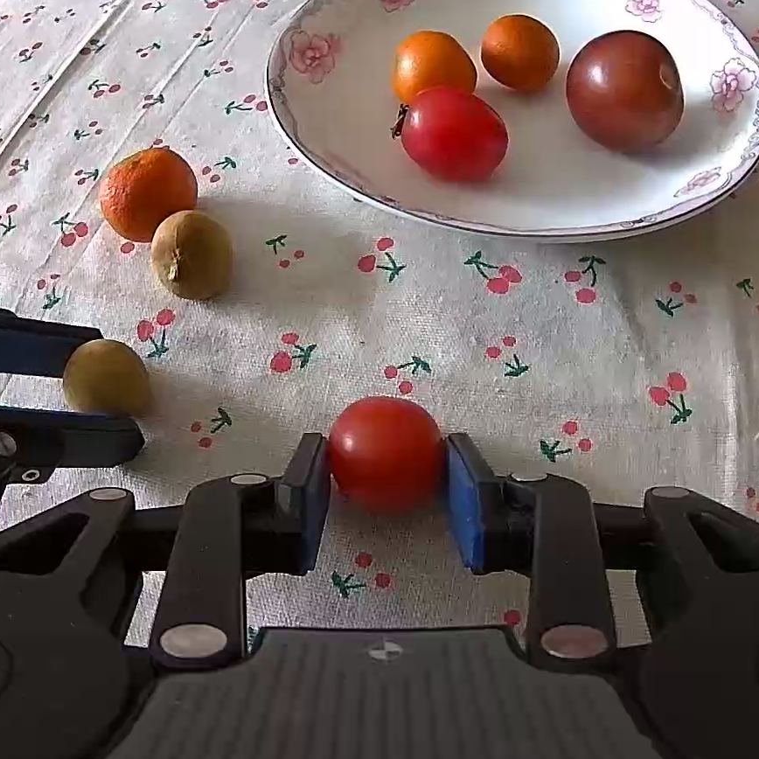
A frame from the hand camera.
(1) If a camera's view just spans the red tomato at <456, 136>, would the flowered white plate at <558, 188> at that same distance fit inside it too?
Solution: no
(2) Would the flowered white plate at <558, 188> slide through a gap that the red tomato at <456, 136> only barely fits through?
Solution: no
